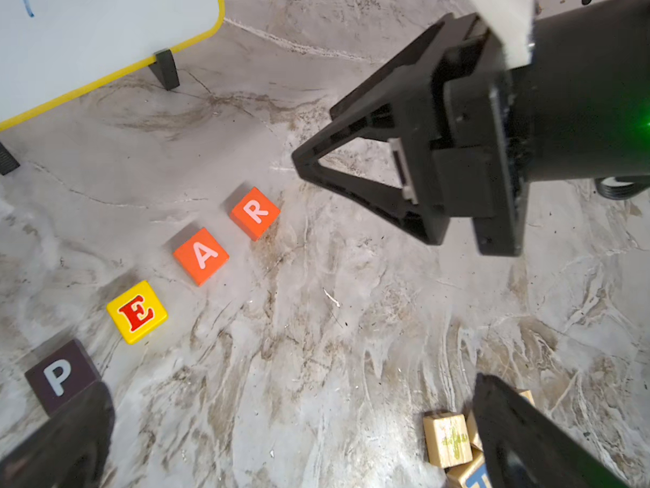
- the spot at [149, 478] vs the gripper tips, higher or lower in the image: lower
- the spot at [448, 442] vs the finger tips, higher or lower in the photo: lower
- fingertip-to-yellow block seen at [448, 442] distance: 0.245 metres
